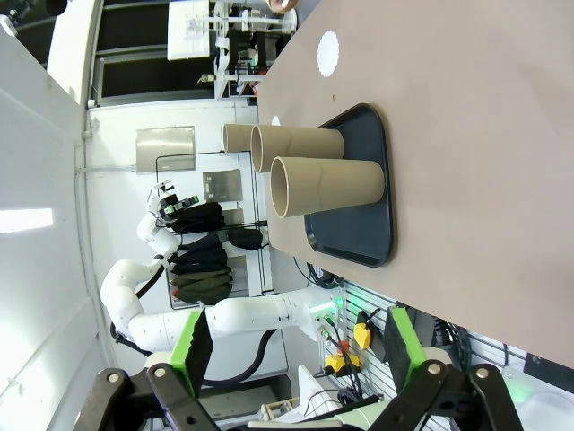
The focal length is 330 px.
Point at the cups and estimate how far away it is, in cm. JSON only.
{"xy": [327, 188], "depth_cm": 44.1}
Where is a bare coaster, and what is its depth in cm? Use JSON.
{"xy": [329, 54], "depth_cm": 58.8}
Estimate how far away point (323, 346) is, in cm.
105.5
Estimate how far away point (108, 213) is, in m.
3.681
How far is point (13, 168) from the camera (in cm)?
187.9
